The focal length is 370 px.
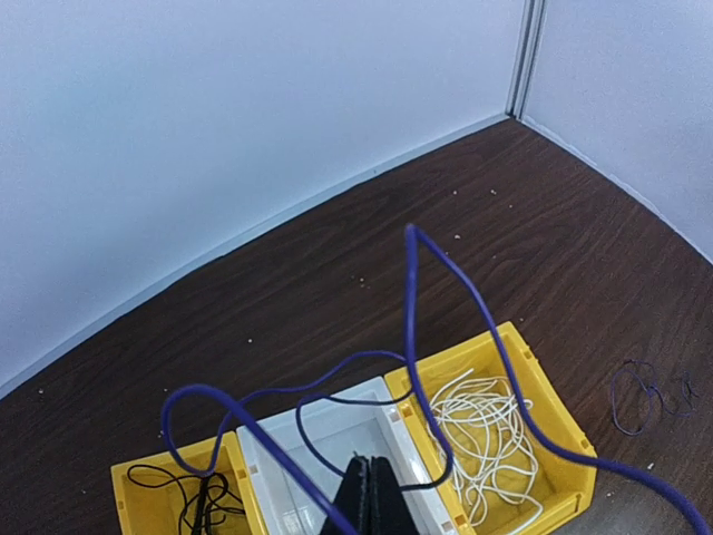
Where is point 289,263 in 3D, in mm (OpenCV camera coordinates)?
(-94, -19, 452)

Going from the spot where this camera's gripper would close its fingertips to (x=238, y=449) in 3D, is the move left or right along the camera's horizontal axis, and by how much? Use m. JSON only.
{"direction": "left", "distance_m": 0.096}

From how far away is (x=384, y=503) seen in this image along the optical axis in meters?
0.069

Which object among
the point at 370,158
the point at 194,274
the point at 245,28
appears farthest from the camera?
the point at 370,158

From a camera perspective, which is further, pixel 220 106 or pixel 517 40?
pixel 517 40

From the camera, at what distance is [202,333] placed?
1.301 feet

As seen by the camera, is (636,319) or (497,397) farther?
(636,319)

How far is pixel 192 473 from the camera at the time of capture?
254 millimetres

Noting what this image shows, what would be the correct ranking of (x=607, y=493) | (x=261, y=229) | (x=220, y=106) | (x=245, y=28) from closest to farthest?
(x=607, y=493), (x=245, y=28), (x=220, y=106), (x=261, y=229)

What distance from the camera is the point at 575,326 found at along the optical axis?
1.256 ft

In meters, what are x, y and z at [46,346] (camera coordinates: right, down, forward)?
(-0.443, 0.093, 0.384)

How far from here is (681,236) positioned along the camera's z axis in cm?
45.9

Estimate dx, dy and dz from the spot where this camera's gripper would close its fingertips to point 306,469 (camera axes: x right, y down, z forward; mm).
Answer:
(-55, 120, 214)

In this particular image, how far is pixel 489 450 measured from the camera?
0.308 m

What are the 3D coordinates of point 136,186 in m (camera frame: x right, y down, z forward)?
(-0.257, -0.103, 0.359)

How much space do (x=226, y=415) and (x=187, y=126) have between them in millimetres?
305

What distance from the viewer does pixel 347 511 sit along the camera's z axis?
6.6 centimetres

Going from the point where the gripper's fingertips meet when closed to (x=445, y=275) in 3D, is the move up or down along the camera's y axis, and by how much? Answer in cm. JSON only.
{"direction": "up", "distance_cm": 5.6}

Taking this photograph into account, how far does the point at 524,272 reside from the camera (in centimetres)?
43.1

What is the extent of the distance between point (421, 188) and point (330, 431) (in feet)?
1.165

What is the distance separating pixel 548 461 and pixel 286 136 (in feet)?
1.514

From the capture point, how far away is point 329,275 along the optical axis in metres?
0.438

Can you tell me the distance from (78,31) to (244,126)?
8.67 inches

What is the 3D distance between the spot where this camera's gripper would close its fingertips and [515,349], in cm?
23.4

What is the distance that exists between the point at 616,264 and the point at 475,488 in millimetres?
350

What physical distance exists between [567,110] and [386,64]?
38.5cm

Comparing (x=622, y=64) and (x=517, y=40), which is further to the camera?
(x=517, y=40)
